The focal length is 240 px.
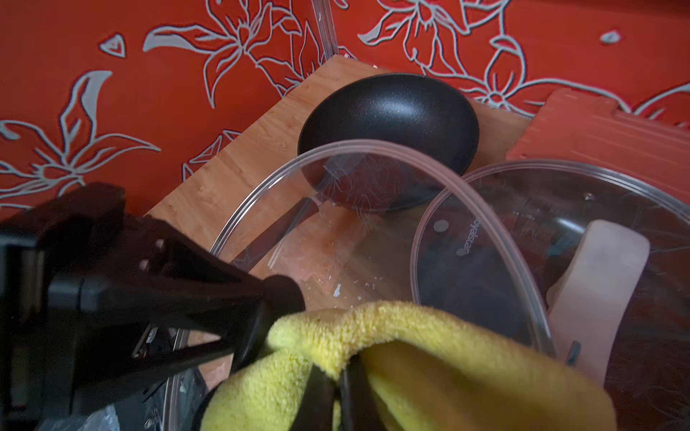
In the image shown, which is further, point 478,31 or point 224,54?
point 224,54

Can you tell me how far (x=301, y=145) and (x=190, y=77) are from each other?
34.4 cm

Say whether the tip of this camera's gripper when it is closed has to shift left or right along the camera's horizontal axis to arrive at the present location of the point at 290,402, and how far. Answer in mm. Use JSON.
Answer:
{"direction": "left", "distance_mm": 17}

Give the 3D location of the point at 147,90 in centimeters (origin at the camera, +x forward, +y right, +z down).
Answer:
(52.1, -41.0, -24.2)

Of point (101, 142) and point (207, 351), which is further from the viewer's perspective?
point (101, 142)

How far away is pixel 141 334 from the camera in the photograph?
5.26 inches

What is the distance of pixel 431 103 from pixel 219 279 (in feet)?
1.584

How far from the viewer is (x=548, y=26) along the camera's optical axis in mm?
391

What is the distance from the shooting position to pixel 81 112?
0.467 meters

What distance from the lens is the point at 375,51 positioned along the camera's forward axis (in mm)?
670

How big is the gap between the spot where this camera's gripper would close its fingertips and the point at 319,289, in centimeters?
31.7

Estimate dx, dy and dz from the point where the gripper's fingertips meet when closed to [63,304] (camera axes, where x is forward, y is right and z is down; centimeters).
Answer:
(0.0, -10.9, -1.6)

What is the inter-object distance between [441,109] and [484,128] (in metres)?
0.108

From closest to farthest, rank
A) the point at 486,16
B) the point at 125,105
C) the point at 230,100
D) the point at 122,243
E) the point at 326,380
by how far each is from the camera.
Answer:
the point at 326,380, the point at 122,243, the point at 486,16, the point at 125,105, the point at 230,100

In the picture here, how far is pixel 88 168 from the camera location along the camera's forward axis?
51.4 cm

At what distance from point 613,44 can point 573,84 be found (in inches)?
2.60

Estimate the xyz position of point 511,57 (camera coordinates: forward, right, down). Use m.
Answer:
(0.453, 0.329, -0.269)

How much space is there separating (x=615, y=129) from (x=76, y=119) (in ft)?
3.059

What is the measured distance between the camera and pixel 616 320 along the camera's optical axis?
18.4cm

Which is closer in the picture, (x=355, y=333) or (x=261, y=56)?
(x=355, y=333)

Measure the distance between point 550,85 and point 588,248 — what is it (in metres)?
0.380

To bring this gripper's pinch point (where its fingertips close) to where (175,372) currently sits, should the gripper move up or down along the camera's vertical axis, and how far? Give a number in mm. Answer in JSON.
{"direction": "down", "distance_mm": 30}

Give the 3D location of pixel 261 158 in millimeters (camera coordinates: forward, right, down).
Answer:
(594, -187, -119)

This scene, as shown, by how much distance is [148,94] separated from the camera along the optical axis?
52.6 centimetres

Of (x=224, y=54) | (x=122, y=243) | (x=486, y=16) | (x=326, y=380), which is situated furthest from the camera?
(x=224, y=54)

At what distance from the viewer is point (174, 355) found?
13.0 centimetres

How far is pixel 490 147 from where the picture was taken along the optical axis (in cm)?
46.9
